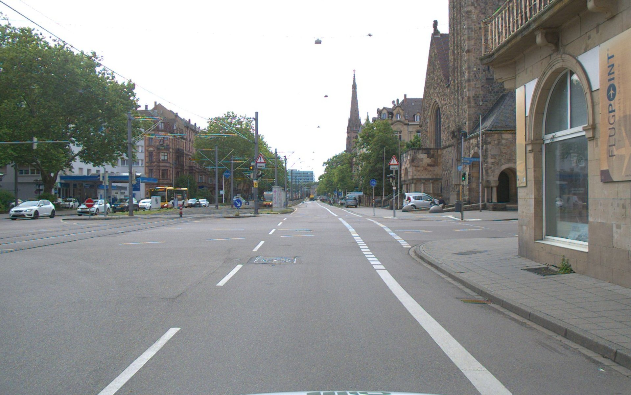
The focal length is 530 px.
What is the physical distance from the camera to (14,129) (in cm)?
5840

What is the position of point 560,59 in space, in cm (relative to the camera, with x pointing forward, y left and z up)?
(1048, -473, 253)

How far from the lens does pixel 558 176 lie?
1175 centimetres

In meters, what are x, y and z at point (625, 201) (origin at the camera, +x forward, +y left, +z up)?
(8.40, -4.83, -0.11)

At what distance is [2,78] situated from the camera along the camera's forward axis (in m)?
58.1

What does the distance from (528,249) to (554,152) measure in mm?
2181

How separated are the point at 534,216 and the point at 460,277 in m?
2.54

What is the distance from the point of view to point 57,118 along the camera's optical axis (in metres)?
58.3

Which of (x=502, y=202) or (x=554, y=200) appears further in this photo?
(x=502, y=202)

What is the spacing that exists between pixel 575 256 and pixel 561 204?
2.28 meters

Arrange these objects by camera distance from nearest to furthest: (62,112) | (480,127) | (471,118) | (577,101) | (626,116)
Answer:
(626,116)
(577,101)
(480,127)
(471,118)
(62,112)

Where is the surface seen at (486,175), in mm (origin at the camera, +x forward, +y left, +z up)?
(47106, -14711, 1611)

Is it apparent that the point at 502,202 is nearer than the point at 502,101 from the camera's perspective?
Yes

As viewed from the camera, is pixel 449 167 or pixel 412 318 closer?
pixel 412 318

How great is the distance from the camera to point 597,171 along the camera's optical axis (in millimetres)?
9191

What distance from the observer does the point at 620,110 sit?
8.47 meters

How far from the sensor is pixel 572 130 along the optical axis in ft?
34.6

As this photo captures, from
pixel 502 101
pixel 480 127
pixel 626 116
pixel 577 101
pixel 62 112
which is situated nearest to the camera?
pixel 626 116

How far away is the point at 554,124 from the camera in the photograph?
11684 millimetres

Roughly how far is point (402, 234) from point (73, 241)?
12.3 m

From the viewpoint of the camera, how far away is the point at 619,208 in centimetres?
858

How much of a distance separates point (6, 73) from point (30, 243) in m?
51.2

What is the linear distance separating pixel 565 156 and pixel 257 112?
31271mm
